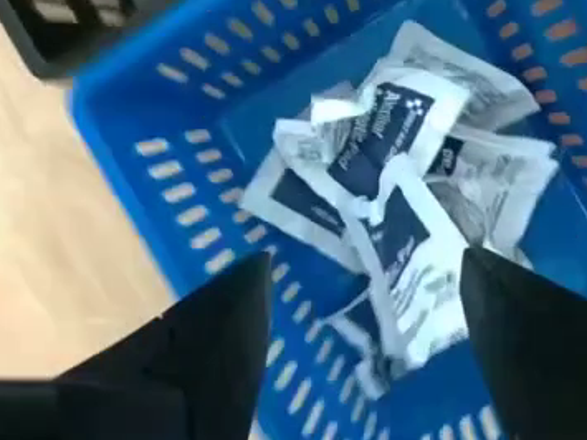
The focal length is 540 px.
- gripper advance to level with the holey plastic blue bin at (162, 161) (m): 0.037
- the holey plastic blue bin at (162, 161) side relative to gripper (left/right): left
